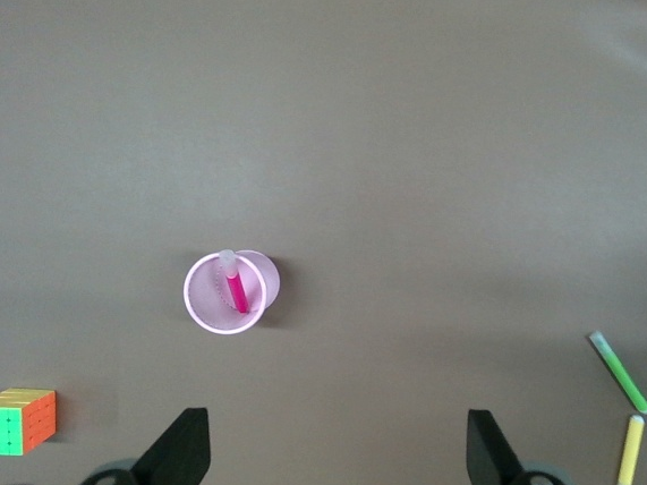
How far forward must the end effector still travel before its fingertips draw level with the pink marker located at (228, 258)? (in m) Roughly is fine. around 0.30 meters
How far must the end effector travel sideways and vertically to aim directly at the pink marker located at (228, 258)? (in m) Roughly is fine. 0.13 meters left, then 0.05 meters up
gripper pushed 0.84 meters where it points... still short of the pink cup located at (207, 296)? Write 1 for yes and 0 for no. 0
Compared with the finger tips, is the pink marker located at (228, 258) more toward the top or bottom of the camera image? top
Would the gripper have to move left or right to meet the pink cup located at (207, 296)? left
